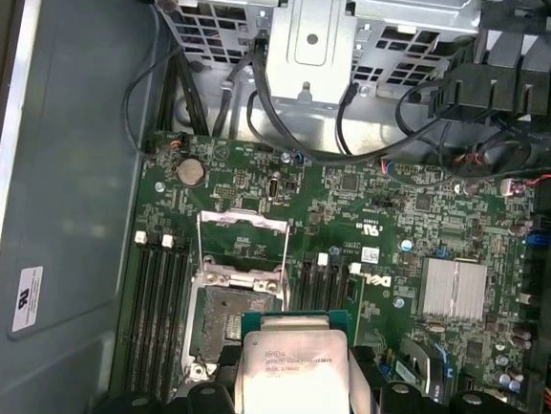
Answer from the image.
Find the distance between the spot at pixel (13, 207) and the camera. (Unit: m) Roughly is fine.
roughly 0.15 metres
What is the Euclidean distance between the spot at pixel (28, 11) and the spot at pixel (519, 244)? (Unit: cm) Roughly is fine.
roughly 33 centimetres
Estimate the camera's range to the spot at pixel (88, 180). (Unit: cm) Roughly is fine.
roughly 22 centimetres
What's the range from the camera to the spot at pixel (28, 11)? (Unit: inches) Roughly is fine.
roughly 6 inches
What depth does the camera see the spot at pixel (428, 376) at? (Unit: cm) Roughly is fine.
roughly 22 centimetres
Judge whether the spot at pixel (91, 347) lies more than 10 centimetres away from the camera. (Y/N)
Y
